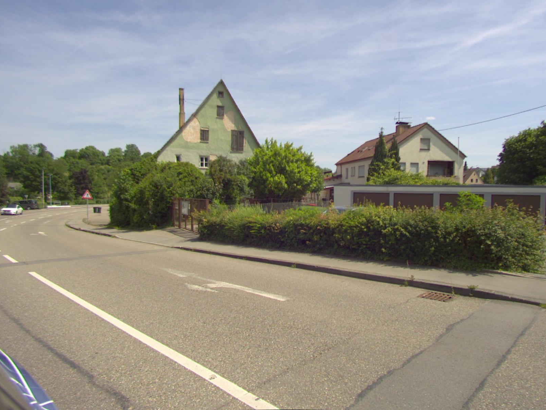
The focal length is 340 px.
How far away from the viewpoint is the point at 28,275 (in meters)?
7.87

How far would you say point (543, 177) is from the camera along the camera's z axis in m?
21.8

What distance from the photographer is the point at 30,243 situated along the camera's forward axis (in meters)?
15.9

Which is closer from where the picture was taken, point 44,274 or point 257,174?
point 44,274

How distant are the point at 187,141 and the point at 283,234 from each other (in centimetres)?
2261

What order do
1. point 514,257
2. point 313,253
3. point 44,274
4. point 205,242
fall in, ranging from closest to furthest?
point 514,257
point 44,274
point 313,253
point 205,242

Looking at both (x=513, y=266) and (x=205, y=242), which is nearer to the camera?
(x=513, y=266)

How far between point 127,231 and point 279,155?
11806 mm

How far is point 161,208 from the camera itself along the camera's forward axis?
2050 centimetres

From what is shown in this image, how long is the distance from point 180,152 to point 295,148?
10369mm

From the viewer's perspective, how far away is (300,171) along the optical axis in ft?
87.3

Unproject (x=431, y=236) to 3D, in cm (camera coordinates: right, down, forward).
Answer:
(347, 67, 730)

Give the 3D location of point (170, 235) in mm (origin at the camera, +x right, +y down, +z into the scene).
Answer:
(-4957, 1461, 16777)

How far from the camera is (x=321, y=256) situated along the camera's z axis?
29.4ft

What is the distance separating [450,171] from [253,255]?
34.4 m

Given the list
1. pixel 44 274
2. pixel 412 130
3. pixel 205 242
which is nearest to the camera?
pixel 44 274

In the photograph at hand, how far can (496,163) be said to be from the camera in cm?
2552

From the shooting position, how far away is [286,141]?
27820 millimetres

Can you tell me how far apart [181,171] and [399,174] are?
636 inches

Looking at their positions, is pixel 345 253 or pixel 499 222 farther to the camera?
pixel 345 253

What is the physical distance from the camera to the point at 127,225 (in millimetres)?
25190

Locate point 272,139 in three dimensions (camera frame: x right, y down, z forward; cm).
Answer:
(0, -533, 2857)

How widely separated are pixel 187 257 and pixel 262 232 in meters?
2.60
